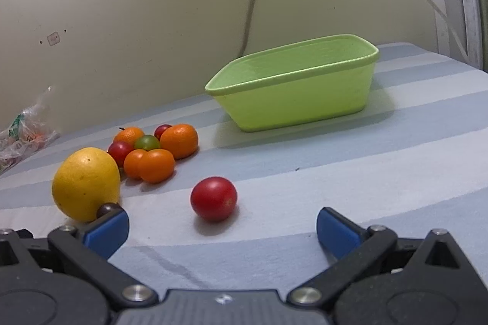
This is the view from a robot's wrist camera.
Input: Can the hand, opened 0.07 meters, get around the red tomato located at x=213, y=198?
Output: Yes.
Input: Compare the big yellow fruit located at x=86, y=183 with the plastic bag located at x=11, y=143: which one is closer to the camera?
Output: That would be the big yellow fruit.
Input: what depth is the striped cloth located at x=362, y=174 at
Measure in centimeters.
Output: It's about 17 centimeters away.
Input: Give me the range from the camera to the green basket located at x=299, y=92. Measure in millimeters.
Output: About 240 millimeters from the camera.
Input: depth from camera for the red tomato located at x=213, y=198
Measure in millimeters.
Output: It's 176 millimeters away.
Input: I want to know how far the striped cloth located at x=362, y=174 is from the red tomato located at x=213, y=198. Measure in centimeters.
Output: About 10 centimeters.
